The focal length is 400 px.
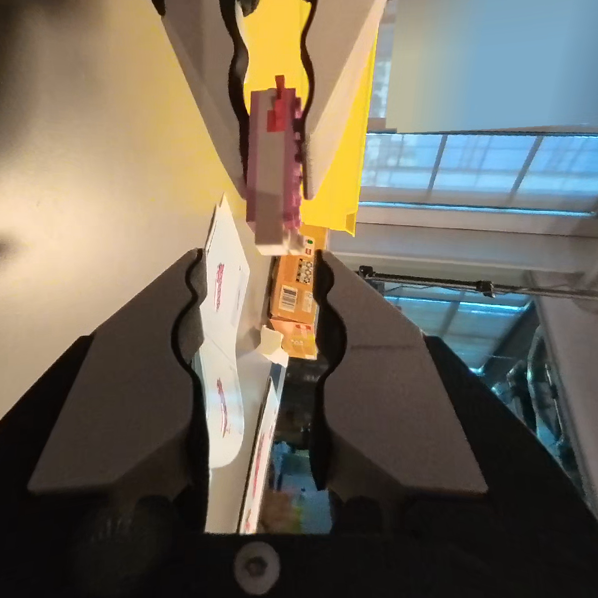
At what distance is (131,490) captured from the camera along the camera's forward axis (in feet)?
0.205

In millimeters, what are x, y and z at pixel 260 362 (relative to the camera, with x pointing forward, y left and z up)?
(527, 53, -83)

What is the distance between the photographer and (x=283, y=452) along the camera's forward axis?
483.6cm

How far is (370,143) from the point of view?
3.374 metres

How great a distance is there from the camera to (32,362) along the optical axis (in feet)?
0.409

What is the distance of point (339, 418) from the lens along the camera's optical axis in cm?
7.6

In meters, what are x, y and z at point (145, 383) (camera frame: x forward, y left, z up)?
(0.079, 0.032, -0.017)

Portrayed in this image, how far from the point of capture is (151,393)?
0.253ft

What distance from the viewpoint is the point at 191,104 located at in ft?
0.757

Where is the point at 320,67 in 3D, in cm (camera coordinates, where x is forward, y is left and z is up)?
(12.4, -0.6, 7.2)

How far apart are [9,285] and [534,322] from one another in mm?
5036

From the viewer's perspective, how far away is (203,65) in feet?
0.414

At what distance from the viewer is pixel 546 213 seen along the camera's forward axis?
362.9cm
